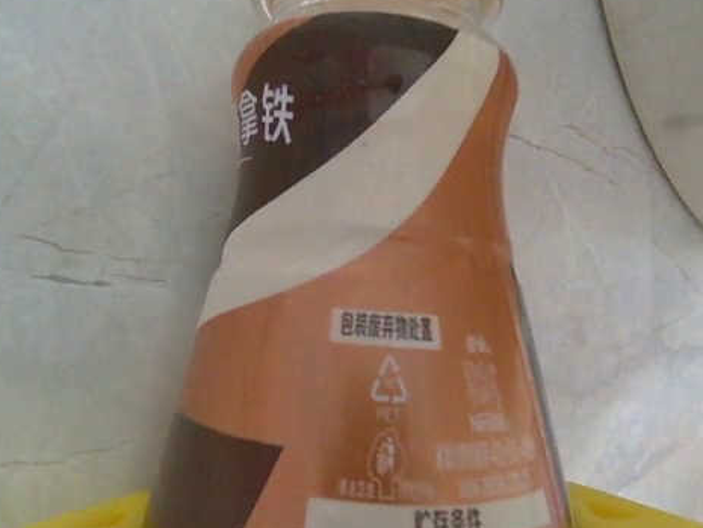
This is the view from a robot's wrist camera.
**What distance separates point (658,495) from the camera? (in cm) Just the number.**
15.6

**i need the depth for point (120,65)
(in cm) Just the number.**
8.4

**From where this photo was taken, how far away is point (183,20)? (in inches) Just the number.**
3.5

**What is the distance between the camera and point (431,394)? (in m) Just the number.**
0.062

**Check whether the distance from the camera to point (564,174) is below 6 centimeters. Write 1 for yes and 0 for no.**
0

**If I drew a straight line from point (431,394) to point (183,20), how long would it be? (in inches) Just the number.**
2.5

